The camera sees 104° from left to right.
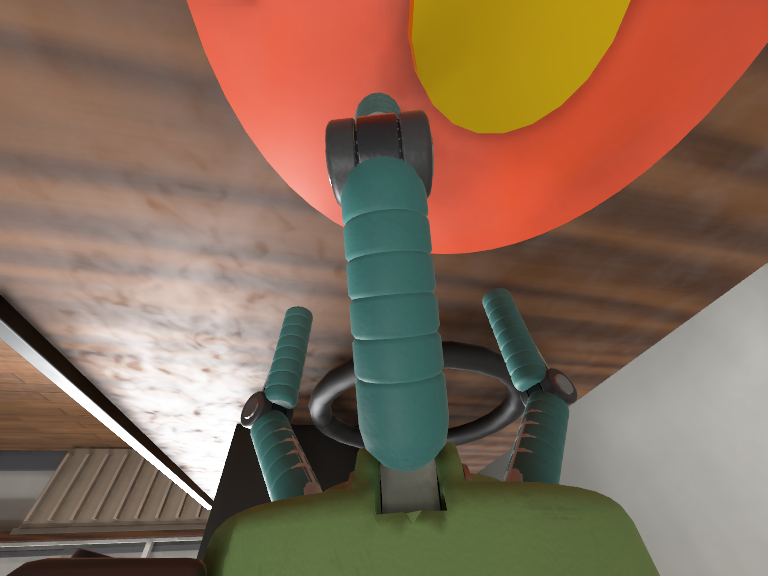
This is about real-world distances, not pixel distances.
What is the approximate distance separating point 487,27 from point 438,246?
8.4 centimetres

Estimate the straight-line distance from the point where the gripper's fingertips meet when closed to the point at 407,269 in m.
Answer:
0.09

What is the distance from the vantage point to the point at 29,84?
6.24 inches

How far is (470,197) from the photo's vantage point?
0.406 ft

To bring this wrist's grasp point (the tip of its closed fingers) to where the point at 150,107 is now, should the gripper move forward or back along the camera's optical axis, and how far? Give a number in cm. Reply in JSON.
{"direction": "forward", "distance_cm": 3.6}

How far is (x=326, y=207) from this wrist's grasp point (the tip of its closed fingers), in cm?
3.7

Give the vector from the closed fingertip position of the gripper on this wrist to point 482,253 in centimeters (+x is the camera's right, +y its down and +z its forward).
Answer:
(8.0, -1.7, 12.1)

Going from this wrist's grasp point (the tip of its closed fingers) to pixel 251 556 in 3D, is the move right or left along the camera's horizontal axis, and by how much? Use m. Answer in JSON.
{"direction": "left", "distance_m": 0.021}

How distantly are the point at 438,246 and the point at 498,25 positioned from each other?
0.08 meters

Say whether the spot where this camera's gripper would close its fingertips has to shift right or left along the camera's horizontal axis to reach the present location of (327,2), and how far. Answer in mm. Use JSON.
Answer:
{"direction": "left", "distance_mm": 19}

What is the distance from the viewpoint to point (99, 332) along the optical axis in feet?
1.00

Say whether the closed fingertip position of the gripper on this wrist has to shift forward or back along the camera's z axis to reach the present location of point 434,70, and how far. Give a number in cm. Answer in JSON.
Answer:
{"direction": "back", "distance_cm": 4.8}

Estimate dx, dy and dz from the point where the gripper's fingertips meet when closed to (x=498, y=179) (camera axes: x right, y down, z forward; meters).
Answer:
(0.042, -0.031, -0.013)

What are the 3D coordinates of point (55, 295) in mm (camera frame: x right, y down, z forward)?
(-292, 7, 266)

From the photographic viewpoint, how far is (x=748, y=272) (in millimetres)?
284

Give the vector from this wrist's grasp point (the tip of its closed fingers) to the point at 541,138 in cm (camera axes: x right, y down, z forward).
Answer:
(5.4, -4.2, -2.4)

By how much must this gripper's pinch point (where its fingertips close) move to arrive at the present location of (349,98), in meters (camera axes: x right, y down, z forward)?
(-0.015, -0.050, -0.035)

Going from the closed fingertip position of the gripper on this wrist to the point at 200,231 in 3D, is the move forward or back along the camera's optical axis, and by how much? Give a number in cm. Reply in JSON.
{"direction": "forward", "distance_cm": 9.4}

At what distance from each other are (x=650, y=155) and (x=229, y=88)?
160mm

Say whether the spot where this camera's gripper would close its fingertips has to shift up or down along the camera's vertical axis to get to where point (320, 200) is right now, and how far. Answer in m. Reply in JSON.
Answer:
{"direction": "up", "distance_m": 0.025}
